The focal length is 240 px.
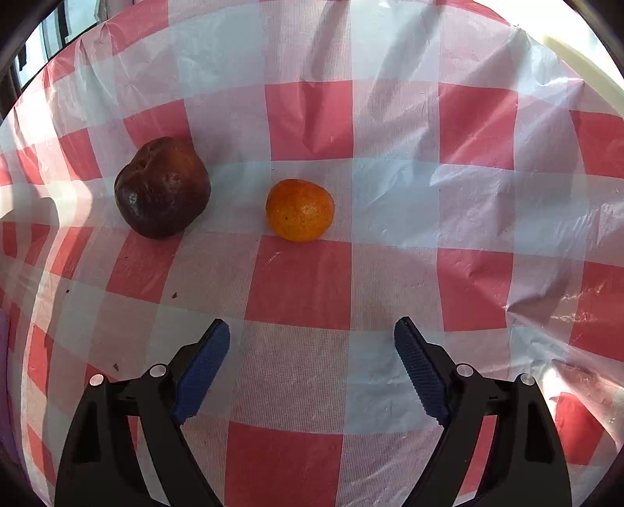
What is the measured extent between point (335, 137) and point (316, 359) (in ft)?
0.420

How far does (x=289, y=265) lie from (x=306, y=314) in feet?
0.098

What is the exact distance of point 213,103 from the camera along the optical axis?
121mm

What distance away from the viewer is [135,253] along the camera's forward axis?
138mm

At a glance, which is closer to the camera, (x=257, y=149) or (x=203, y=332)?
(x=203, y=332)

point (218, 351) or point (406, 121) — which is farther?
point (406, 121)

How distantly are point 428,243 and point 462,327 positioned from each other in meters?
0.055

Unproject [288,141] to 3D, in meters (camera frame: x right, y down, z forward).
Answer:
(-0.016, -0.077, 0.142)

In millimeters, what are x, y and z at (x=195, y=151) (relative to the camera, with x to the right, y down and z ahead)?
(-80, -74, 138)

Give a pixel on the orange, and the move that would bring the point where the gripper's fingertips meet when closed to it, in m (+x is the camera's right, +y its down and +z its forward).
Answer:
(299,209), offset (-0.008, -0.063, -0.006)

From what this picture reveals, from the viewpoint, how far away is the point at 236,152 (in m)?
0.148

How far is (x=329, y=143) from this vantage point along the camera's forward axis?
0.138 metres

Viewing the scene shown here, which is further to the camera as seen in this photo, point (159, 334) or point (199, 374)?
point (159, 334)

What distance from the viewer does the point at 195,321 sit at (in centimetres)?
11.7

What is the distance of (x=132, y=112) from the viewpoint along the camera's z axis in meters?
0.112

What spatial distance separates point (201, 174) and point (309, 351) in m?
0.125

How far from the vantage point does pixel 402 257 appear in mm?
138

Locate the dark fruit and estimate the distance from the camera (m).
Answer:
[162,188], 0.113 m

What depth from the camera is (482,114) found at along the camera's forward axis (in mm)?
96
